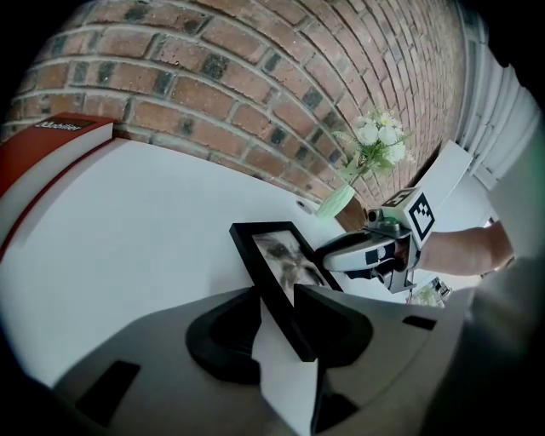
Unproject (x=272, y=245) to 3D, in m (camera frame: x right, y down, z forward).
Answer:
(-0.003, 0.033, 0.157)

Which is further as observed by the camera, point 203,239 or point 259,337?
point 203,239

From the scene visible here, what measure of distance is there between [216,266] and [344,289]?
214 mm

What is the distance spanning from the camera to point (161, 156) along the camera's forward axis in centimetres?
16.1

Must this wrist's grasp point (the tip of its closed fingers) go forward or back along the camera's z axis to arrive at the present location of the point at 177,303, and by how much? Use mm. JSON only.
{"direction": "back", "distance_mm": 40}

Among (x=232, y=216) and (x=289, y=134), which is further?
(x=289, y=134)

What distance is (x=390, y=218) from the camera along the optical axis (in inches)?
6.34

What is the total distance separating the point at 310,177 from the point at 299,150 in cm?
10.6

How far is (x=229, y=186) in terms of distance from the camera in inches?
8.55

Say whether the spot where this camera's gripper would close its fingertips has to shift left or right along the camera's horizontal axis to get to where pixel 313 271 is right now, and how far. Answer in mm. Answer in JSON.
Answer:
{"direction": "right", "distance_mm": 46}

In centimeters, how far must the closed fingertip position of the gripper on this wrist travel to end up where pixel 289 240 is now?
8.0

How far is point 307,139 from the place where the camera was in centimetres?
28.4

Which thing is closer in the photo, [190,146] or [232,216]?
[232,216]

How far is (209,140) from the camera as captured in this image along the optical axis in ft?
0.697

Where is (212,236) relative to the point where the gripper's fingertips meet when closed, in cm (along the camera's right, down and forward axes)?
(-7.4, -3.4, 2.0)

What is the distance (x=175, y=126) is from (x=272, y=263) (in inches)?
10.95

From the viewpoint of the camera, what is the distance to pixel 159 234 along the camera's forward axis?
0.309 feet

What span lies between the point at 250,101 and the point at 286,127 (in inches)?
3.68

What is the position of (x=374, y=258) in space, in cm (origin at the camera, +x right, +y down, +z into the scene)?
(13.0, 5.2, 13.9)

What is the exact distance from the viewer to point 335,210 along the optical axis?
1.118 feet

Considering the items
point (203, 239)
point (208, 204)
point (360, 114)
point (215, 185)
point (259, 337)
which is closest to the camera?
point (259, 337)

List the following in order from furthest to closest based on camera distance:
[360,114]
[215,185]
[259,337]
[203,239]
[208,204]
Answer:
[360,114] > [215,185] > [208,204] > [203,239] > [259,337]

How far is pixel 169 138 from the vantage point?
17.5cm

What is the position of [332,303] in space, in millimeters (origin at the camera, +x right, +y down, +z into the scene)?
(33, 49, 62)

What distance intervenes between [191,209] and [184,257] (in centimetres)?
6.2

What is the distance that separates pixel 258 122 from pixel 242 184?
13.2 centimetres

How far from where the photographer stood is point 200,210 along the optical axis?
143 mm
